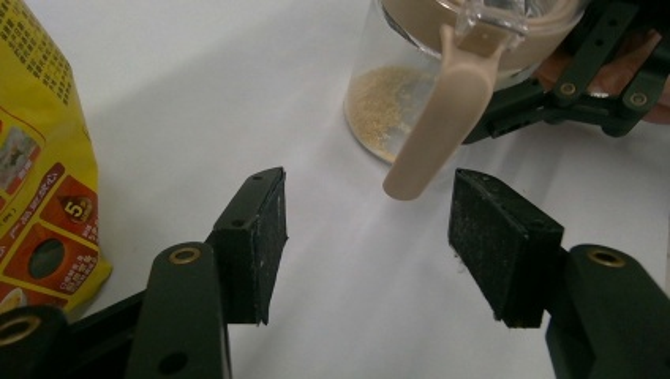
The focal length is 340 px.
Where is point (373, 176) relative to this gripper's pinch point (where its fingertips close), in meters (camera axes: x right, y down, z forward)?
(0.012, -0.010, 0.081)

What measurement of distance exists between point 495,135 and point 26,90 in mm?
172

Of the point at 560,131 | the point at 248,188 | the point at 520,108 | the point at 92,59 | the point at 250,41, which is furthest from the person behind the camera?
the point at 560,131

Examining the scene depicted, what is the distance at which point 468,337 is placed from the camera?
166 millimetres

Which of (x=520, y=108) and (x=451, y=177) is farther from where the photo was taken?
(x=451, y=177)

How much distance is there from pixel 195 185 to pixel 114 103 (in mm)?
61

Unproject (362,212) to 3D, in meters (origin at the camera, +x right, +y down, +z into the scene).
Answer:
(0.014, 0.012, 0.181)

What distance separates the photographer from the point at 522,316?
0.077m

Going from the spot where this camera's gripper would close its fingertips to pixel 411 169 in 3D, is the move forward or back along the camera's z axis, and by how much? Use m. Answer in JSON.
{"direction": "forward", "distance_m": 0.029}

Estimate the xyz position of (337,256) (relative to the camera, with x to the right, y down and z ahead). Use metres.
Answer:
(0.001, 0.032, 0.167)

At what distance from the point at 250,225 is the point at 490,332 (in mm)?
150

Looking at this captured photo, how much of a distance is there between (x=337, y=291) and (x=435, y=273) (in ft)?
0.174

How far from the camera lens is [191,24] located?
207 millimetres

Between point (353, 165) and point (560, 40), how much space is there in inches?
4.22

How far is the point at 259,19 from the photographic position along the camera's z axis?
223 millimetres

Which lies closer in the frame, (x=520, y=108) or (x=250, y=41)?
(x=520, y=108)

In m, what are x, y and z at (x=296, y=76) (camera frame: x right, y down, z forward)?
(-0.024, -0.069, 0.209)

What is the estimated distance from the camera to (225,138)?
179 mm

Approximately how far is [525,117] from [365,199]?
8.4 centimetres

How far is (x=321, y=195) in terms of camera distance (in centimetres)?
17.9

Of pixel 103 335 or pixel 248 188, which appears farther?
pixel 248 188

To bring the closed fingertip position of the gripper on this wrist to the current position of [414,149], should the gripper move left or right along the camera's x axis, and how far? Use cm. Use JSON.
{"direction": "right", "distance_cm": 2.1}

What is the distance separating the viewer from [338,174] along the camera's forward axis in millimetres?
187

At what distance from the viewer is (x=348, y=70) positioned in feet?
0.731

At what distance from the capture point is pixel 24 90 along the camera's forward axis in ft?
0.301

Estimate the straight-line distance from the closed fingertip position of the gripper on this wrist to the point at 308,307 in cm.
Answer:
6.9

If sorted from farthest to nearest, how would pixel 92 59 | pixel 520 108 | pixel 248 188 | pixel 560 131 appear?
pixel 560 131, pixel 92 59, pixel 520 108, pixel 248 188
